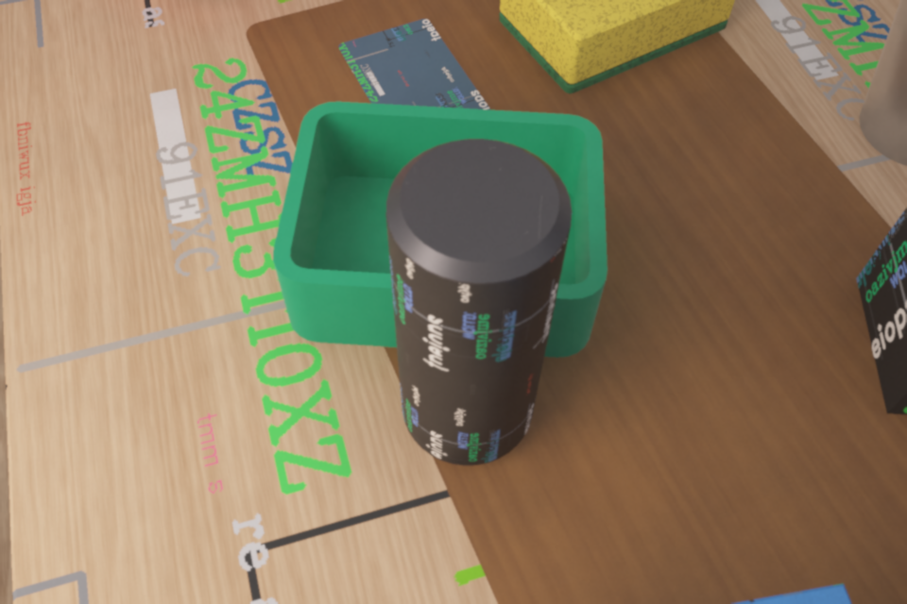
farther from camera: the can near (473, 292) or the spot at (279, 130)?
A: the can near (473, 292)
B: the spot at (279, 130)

B

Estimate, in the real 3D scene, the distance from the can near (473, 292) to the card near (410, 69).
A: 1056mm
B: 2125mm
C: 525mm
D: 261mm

D

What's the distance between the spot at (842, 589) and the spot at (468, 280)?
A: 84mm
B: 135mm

B

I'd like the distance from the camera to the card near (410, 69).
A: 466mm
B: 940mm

A

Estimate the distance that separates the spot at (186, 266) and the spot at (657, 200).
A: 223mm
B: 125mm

A

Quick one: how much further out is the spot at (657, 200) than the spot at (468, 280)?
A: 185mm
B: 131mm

A

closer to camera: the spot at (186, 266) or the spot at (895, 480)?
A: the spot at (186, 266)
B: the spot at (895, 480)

B

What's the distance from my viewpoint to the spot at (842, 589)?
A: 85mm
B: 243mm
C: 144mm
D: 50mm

B

